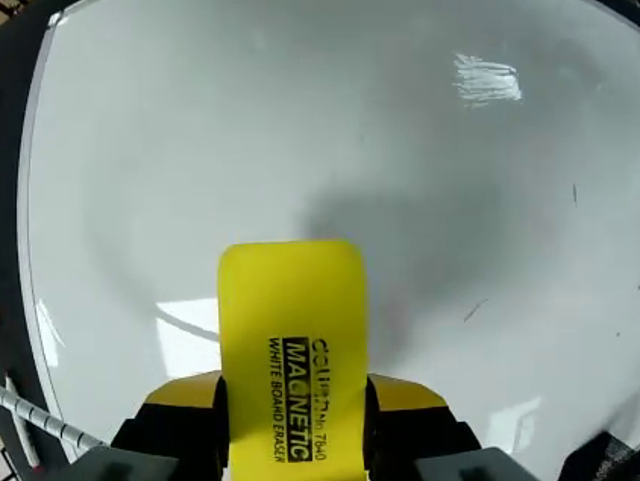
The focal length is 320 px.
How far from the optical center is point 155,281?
0.601 ft

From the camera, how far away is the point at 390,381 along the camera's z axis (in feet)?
0.307

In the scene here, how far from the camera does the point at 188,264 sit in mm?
184

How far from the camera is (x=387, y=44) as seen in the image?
0.608ft

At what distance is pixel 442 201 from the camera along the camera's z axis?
185 millimetres

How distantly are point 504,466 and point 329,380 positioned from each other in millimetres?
57

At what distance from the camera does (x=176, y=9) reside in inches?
7.26

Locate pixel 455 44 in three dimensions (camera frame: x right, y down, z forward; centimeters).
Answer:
(10.1, -14.1, 18.6)

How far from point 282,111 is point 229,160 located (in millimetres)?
44

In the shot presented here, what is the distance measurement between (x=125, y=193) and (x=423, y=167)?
0.194m

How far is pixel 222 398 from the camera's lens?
0.278 feet

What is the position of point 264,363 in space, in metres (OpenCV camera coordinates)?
(-0.016, 0.037, 0.090)

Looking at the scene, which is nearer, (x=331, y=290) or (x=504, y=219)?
(x=331, y=290)

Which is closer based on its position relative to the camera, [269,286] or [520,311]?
[269,286]

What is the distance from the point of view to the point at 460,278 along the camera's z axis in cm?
18.5

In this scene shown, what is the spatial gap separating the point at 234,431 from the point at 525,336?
0.200m

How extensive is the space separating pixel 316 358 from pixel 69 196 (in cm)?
21.8

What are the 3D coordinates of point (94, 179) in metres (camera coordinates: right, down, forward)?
(-0.159, -0.044, 0.183)

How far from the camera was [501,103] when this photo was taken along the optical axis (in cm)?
18.6

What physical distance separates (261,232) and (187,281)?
56 millimetres
